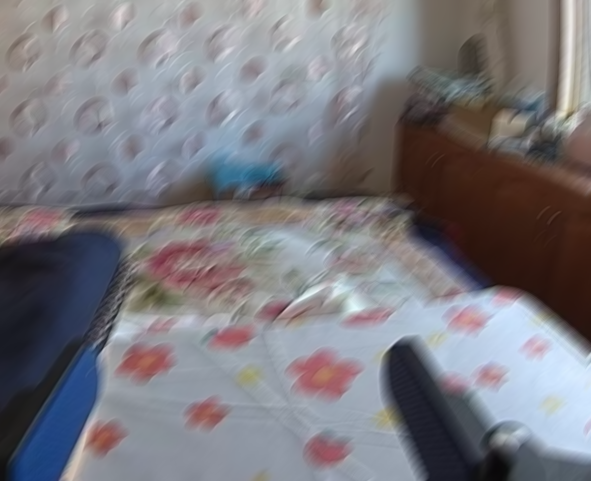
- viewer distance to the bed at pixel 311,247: 1.3 metres.
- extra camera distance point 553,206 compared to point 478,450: 1.3 metres.
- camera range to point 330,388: 0.4 metres.
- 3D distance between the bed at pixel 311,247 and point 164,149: 1.1 metres.
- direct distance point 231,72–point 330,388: 1.8 metres.
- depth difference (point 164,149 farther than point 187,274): 0.9 metres.
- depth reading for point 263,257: 1.2 metres.
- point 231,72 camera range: 2.0 metres.
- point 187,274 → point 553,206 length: 1.2 metres.
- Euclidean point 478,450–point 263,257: 1.2 metres.
